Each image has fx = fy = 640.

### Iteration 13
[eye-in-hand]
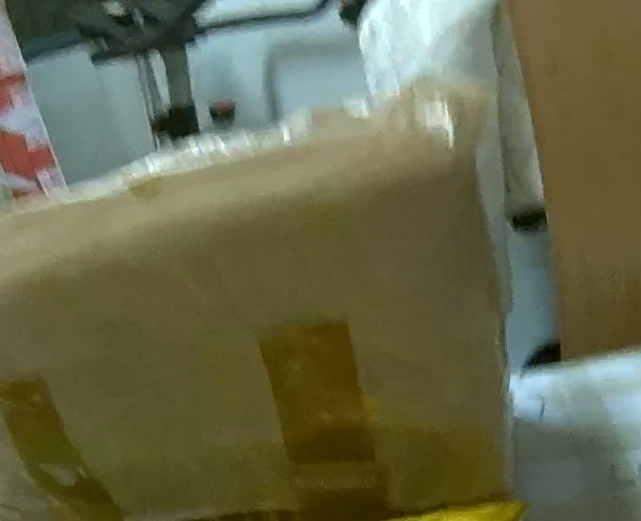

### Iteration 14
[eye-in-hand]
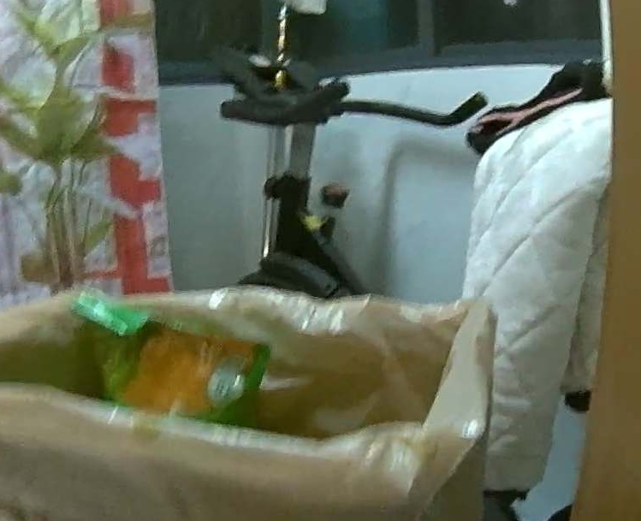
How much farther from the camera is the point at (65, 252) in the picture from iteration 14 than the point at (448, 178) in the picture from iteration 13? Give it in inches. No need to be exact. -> 36 in
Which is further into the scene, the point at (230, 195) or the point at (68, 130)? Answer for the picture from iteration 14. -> the point at (230, 195)
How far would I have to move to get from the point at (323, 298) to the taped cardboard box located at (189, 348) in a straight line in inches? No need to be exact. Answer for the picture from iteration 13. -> 2 in
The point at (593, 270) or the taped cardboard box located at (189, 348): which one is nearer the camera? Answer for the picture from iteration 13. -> the taped cardboard box located at (189, 348)
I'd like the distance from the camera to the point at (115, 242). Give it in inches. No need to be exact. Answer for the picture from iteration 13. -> 7 in
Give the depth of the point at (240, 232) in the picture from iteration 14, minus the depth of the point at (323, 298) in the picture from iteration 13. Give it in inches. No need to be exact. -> 61 in
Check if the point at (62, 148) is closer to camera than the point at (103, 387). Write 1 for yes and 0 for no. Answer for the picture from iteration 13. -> 0
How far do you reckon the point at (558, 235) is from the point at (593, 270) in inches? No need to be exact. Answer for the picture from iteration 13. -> 2 in
